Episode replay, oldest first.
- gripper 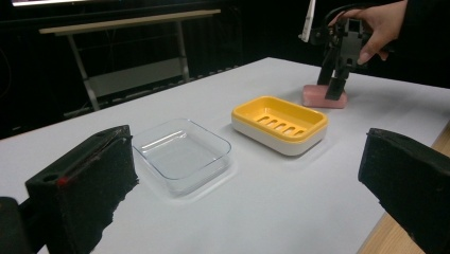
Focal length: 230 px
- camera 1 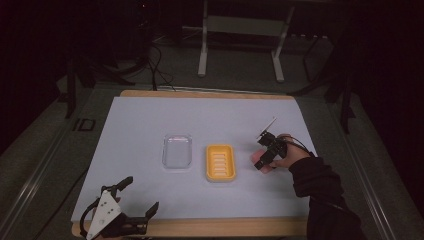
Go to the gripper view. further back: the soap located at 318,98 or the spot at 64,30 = spot at 64,30
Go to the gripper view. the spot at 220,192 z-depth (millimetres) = 266
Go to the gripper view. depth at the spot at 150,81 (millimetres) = 1912
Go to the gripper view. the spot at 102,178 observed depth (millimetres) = 72
